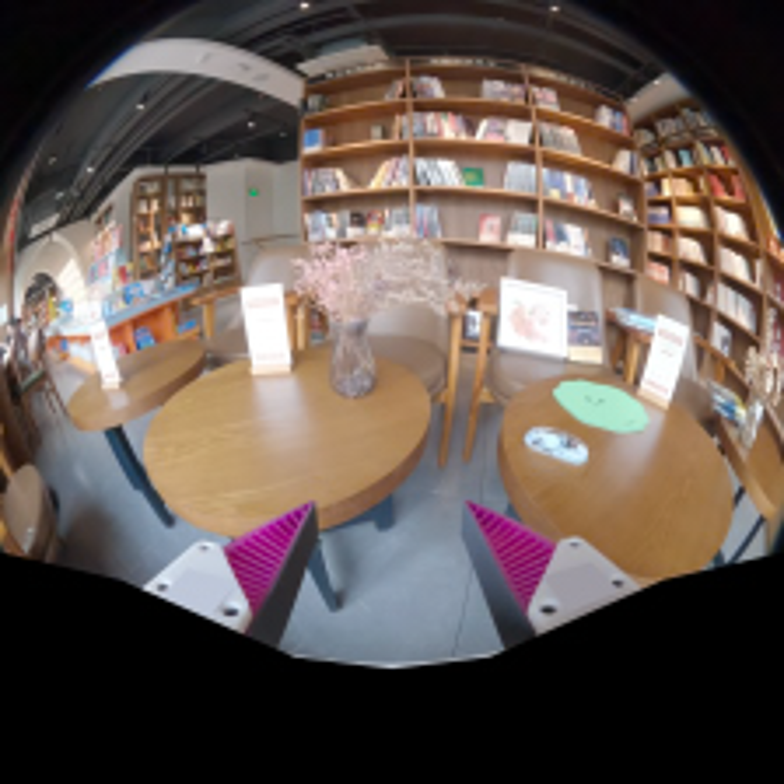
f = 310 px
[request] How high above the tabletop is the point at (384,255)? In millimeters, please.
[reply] 270 millimetres
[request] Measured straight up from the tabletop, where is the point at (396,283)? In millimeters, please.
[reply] 221 millimetres
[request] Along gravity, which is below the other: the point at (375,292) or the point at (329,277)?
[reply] the point at (375,292)
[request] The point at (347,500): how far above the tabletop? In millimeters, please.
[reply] 0 millimetres
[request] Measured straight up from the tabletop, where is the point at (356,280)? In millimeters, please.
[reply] 232 millimetres
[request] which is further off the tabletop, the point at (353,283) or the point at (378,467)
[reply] the point at (353,283)
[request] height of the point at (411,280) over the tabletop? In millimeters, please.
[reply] 225 millimetres
